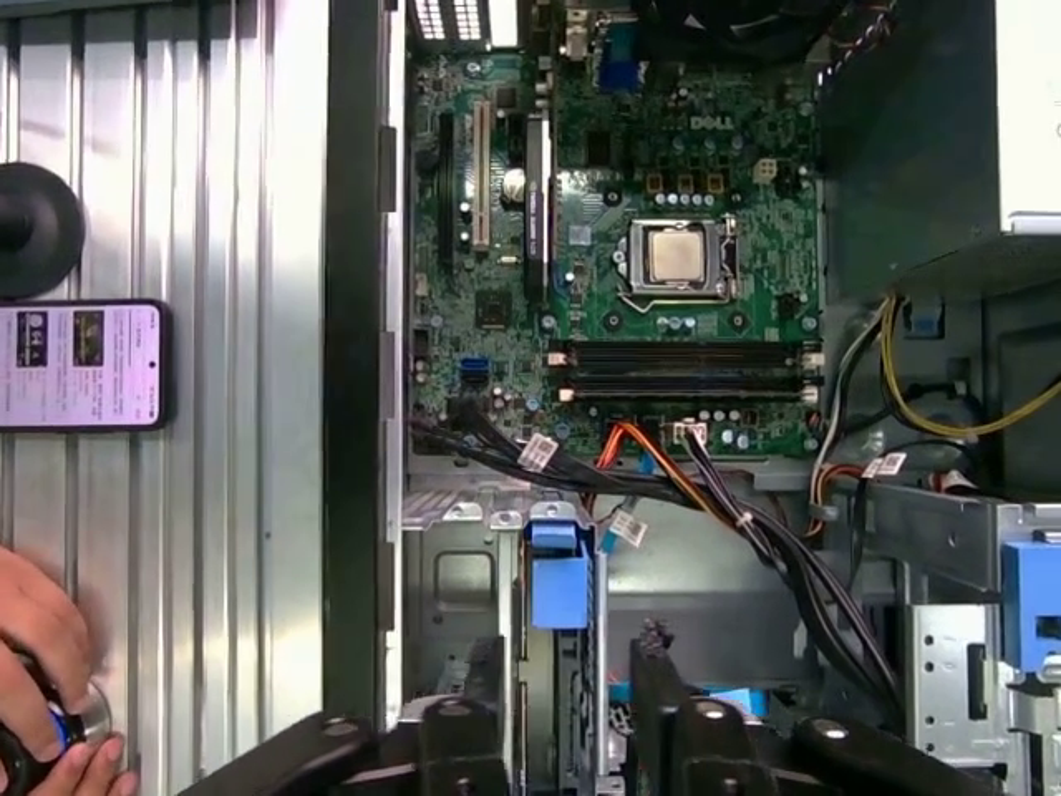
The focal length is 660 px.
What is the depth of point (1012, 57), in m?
0.26
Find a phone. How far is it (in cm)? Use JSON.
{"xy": [83, 365], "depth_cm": 39.2}
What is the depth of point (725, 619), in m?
0.41
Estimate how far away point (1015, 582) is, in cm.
24.0
